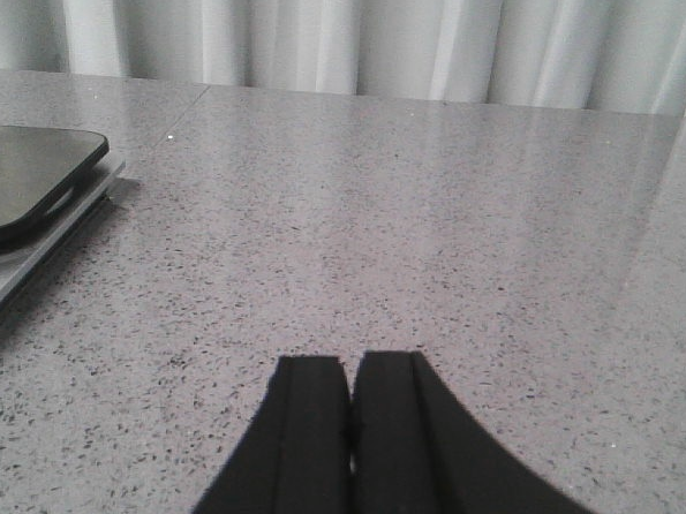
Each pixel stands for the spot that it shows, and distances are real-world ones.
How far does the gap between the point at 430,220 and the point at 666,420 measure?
0.185m

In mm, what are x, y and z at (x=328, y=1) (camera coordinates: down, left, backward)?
(-281, 17, -622)

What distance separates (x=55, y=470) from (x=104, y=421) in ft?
0.077

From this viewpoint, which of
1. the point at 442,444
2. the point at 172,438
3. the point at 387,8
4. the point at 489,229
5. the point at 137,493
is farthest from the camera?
the point at 387,8

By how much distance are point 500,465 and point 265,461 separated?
31 millimetres

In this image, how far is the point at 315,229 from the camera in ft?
1.155

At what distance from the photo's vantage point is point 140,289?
11.10 inches

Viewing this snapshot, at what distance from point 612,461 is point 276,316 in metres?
0.150

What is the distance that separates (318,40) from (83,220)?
1.353 feet

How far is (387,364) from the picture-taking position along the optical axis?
107 mm

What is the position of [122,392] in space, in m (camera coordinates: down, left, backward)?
(0.052, 0.085, -0.220)

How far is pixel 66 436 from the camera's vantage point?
0.658 feet

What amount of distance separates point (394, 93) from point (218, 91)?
0.698 feet

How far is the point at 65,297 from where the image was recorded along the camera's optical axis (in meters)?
0.271

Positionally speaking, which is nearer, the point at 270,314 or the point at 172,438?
the point at 172,438

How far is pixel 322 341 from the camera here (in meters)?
0.256

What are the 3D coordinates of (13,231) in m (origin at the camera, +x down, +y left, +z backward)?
(-0.012, 0.150, -0.259)

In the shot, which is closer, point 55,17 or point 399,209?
point 399,209

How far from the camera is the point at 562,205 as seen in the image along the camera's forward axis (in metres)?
0.413

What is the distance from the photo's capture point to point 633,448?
0.215 m

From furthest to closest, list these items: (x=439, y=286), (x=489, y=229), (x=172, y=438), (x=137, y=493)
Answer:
1. (x=489, y=229)
2. (x=439, y=286)
3. (x=172, y=438)
4. (x=137, y=493)

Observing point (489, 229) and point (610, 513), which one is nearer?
point (610, 513)

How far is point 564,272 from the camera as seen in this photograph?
32.7 cm
